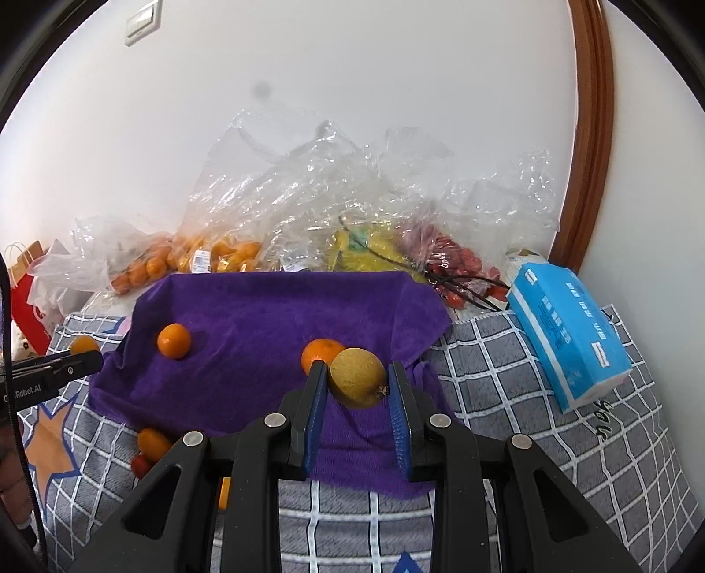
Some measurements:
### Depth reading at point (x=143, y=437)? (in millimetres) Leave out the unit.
155

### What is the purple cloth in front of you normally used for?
It looks like a towel, which is normally used for drying or wiping things.

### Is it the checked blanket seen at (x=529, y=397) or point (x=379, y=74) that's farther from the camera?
point (x=379, y=74)

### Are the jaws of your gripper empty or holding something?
The jaws are holding a round, yellowish-brown fruit.

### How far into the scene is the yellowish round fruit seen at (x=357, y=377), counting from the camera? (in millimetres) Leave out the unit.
109

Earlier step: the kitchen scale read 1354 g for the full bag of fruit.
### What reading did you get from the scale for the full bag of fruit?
1354 g

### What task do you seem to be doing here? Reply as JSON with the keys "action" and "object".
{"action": "picking up or placing", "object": "round fruit"}

